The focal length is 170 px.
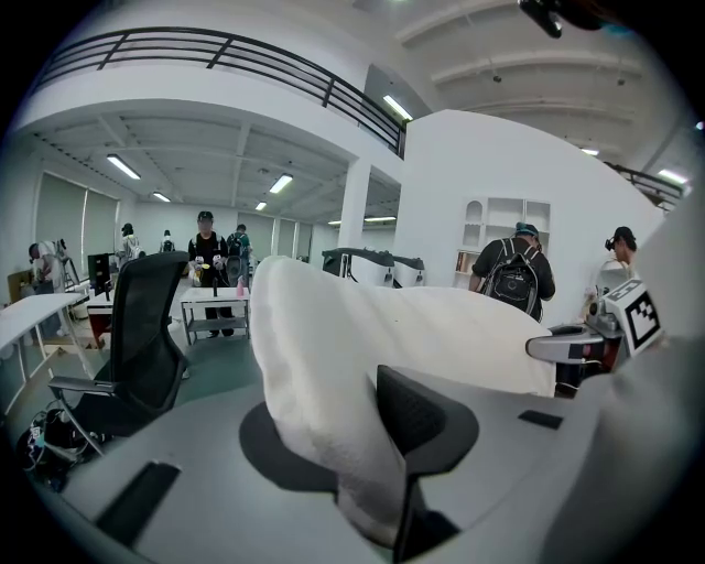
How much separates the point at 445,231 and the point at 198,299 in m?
2.886

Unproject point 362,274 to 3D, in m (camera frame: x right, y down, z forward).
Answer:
(0.081, -0.088, 1.448)

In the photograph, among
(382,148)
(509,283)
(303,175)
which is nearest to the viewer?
(509,283)

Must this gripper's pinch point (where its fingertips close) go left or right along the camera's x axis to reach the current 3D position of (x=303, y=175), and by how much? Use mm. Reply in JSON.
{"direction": "left", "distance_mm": 1017}

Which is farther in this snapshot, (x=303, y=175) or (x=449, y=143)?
(x=303, y=175)

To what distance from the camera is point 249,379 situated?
43.15 inches

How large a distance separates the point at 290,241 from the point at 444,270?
520.9 centimetres

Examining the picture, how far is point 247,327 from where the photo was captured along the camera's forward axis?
1.647 m

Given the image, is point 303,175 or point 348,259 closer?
point 348,259

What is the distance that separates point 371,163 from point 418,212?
3.183 feet

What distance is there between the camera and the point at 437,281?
205.0 centimetres

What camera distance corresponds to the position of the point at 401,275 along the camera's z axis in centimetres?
190.6

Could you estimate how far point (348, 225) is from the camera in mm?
2112

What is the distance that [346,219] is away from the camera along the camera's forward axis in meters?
2.143

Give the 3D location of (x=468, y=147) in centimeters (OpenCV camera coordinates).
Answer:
(150.2, -180.7, 155.0)

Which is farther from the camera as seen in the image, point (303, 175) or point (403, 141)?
point (303, 175)

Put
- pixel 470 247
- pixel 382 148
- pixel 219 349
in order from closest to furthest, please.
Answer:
pixel 219 349 → pixel 470 247 → pixel 382 148

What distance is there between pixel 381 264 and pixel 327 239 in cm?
475.5

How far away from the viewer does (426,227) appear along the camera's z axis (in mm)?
2162

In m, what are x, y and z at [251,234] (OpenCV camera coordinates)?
(-3.512, -1.758, 5.109)

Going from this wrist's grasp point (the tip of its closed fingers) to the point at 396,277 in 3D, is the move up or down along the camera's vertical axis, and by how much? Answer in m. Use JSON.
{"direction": "up", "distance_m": 0.147}

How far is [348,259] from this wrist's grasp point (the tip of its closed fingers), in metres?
1.425

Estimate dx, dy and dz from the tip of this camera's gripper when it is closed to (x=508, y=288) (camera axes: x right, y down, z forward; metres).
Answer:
(0.990, -0.033, 0.742)

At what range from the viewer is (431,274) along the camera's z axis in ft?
6.983

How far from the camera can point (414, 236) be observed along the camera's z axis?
7.667 feet

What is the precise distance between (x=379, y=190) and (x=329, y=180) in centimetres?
111.4

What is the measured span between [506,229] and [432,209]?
100.4 centimetres
